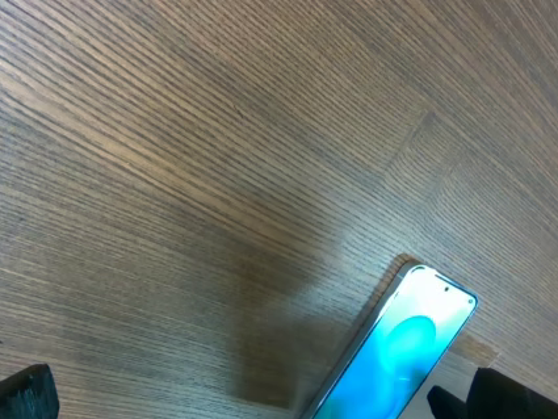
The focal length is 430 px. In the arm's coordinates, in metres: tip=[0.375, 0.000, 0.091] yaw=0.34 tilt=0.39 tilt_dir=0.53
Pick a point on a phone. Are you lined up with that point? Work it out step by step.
Phone: at (399, 374)
Going straight down, the gripper lands at: (176, 229)
Offset right in the picture ≈ 0.134 m
Offset up in the picture ≈ -0.116 m
Picture right, in the arm's axes = (cos(yaw), sin(yaw)) = (cos(0.34), sin(0.34)) = (0.943, 0.333)
Picture up, in the arm's axes = (-sin(yaw), cos(yaw)) = (-0.333, 0.943)
Move = offset right × picture right + offset up × picture up = 0.134 × (0.943, 0.333) + (-0.116) × (-0.333, 0.943) = (0.165, -0.065) m
Target = tip + move = (0.375, 0.000) + (0.165, -0.065) = (0.540, -0.065) m
Length of the move = √(0.165² + (-0.065)²) = 0.177 m
Lined up (within 0.02 m)? 0.177 ≥ 0.02, so no
